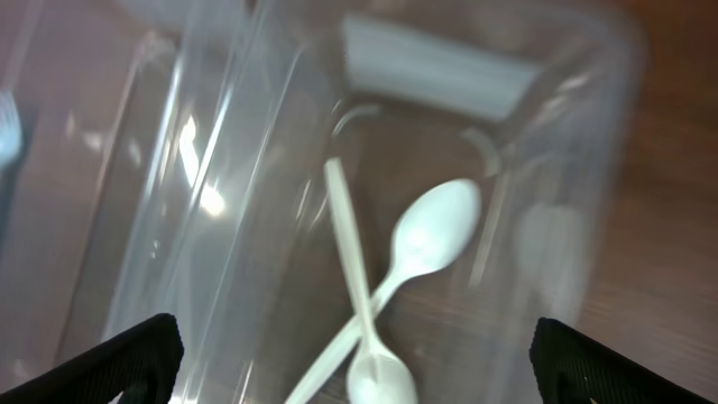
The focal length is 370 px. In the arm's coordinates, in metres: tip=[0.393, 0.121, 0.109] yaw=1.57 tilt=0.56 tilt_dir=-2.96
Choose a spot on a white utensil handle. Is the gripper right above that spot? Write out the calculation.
White utensil handle: pixel (338, 349)
Where the gripper would land: (380, 284)
Error right in the picture ≈ -0.024 m
Error up in the picture ≈ -0.038 m
Picture right, in the arm's axes = (cos(yaw), sin(yaw)) = (cos(1.57), sin(1.57)) = (0.001, 1.000)
Picture up, in the arm's axes = (-sin(yaw), cos(yaw)) = (-1.000, 0.001)
Move = error right × picture right + error up × picture up = -0.024 × (0.001, 1.000) + (-0.038) × (-1.000, 0.001) = (0.038, -0.024) m
New position = tip + move = (0.393, 0.121) + (0.038, -0.024) = (0.431, 0.097) m
Length of the move = √(0.038² + (-0.024)²) = 0.045 m
Lined up (within 0.02 m)? 0.045 ≥ 0.02, so no
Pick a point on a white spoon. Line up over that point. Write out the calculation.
White spoon: pixel (434, 228)
Where the gripper would land: (380, 284)
Error right in the picture ≈ 0.031 m
Error up in the picture ≈ 0.032 m
Picture right, in the arm's axes = (cos(yaw), sin(yaw)) = (cos(1.57), sin(1.57)) = (0.001, 1.000)
Picture up, in the arm's axes = (-sin(yaw), cos(yaw)) = (-1.000, 0.001)
Move = error right × picture right + error up × picture up = 0.031 × (0.001, 1.000) + 0.032 × (-1.000, 0.001) = (-0.032, 0.031) m
New position = tip + move = (0.393, 0.121) + (-0.032, 0.031) = (0.361, 0.152) m
Length of the move = √((-0.032)² + 0.031²) = 0.045 m
Already lined up (within 0.02 m)? 0.045 ≥ 0.02, so no
